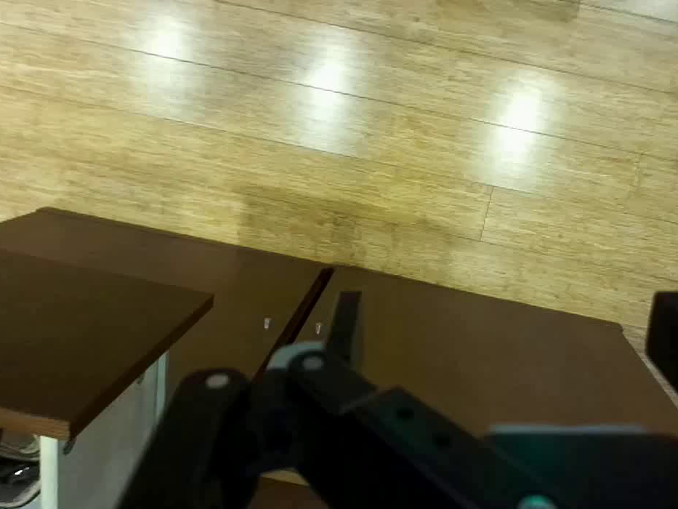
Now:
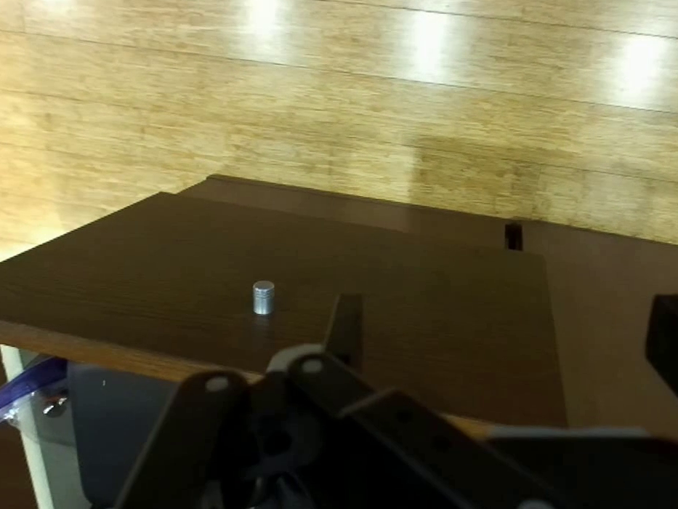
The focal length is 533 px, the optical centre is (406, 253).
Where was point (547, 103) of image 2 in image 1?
[360, 163]
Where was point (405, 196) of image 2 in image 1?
[235, 238]
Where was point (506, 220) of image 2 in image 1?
[326, 265]
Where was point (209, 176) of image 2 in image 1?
[40, 208]
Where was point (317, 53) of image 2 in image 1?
[151, 102]
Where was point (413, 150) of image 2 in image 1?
[241, 196]
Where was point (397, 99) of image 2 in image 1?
[226, 150]
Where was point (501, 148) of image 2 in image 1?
[321, 200]
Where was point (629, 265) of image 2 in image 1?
[417, 309]
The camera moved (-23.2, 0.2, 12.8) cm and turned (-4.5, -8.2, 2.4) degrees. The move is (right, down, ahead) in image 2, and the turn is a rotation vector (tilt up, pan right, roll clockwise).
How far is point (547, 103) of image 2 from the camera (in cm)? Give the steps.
In image 1: (360, 163)
Lens distortion: small
With the camera's turn undone = (360, 163) rotated by (4.5, 8.2, -2.4) degrees = (432, 120)
Disparity in x = 432 - 547 = -115 px
Pixels from centre = 432 - 406 = 26 px
Depth = (focal length * move right - pixels from centre * move ahead) / disparity = (533 * (-23.2) - 26 * 12.8) / (-115) = (-12365.6 - 332.8) / (-115) = -12698.4 / (-115) = 110.4 cm
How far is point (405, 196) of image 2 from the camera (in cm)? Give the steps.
In image 1: (235, 238)
Lens distortion: small
With the camera's turn undone = (235, 238) rotated by (4.5, 8.2, -2.4) degrees = (314, 203)
Disparity in x = 314 - 405 = -91 px
Pixels from centre = 314 - 406 = -92 px
Depth = (focal length * move right - pixels from centre * move ahead) / disparity = (533 * (-23.2) - (-92) * 12.8) / (-91) = (-12365.6 - (-1177.6)) / (-91) = -11188 / (-91) = 122.9 cm
